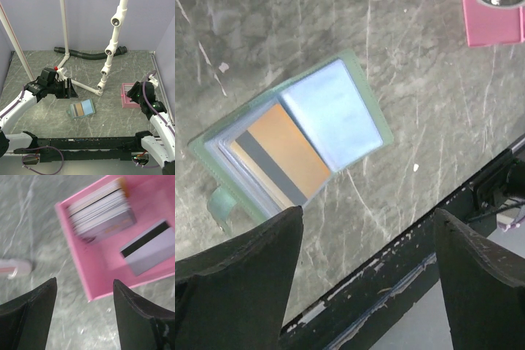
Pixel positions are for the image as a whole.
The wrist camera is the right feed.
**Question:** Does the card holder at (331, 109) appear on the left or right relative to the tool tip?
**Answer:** left

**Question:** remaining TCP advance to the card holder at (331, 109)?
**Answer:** 14.7 cm

